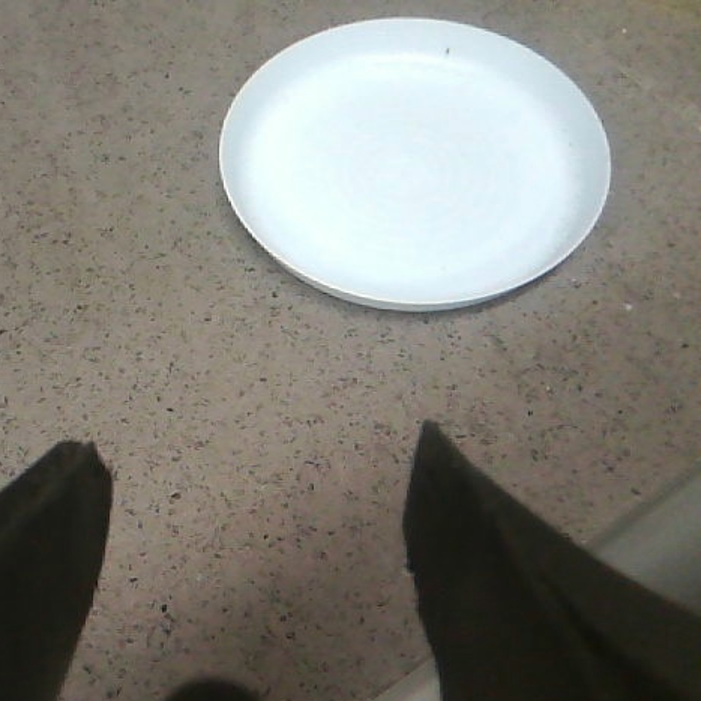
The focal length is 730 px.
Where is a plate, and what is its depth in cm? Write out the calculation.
Pixel: (415, 158)
Endpoints: (219, 165), (610, 165)
Size in the image = 610 - 219 = 391 px
Real size: about 18.2 cm
Distance = focal length * real size / size in the image = 730 * 18.2 / 391 = 34.0 cm
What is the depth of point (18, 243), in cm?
36.1
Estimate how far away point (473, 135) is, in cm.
37.7
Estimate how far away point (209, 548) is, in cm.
28.0
